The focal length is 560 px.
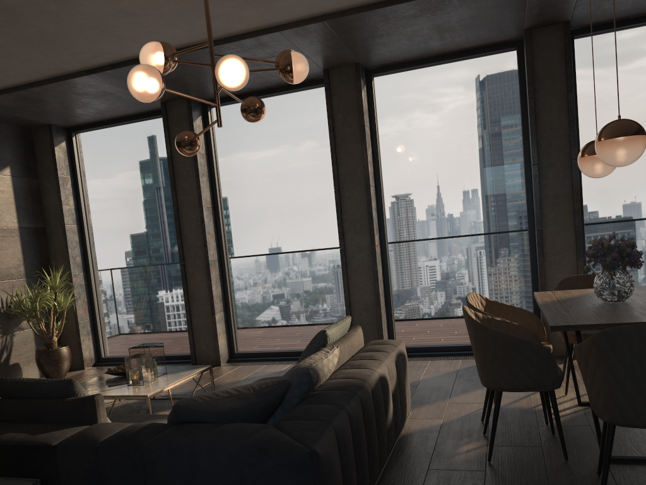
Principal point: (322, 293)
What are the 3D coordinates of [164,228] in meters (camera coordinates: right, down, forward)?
(-1.91, -0.78, 6.72)

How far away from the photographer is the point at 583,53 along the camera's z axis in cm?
516

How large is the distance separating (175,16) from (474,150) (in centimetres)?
303

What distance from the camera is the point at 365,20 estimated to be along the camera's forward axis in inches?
176

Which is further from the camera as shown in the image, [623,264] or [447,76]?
[447,76]

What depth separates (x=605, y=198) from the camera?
524 cm

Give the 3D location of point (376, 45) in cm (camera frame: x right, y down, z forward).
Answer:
(48, -225, 507)

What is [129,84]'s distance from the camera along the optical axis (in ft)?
9.34

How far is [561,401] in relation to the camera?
395 centimetres

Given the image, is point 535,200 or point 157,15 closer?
point 157,15

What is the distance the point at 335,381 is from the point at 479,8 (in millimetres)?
3425

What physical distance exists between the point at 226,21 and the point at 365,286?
2.76 metres

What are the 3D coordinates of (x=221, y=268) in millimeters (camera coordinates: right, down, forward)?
(-1189, -291, 6503)

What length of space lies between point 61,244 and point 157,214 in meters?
1.29

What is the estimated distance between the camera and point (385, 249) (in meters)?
5.89

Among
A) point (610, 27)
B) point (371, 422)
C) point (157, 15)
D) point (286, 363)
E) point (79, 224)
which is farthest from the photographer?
point (79, 224)

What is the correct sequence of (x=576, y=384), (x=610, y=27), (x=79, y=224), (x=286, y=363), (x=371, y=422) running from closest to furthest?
1. (x=371, y=422)
2. (x=576, y=384)
3. (x=610, y=27)
4. (x=286, y=363)
5. (x=79, y=224)

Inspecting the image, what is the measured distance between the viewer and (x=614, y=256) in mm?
3114

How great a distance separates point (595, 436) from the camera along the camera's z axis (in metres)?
3.26

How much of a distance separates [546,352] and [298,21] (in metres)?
3.24

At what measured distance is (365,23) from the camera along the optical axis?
452cm

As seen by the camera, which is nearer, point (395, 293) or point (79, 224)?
point (395, 293)

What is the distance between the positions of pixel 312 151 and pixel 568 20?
8.80 ft
